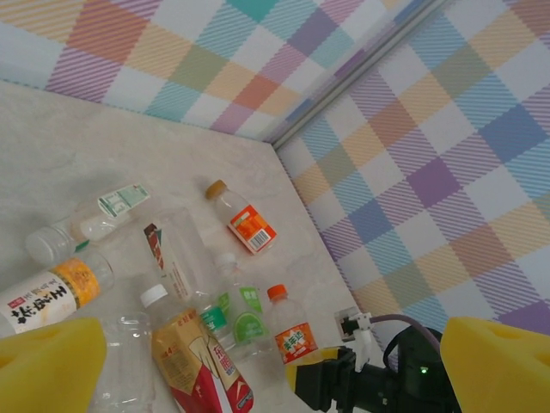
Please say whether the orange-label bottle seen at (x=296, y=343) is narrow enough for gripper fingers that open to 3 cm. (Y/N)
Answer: N
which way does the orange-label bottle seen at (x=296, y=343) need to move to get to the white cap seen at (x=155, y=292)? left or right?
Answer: left
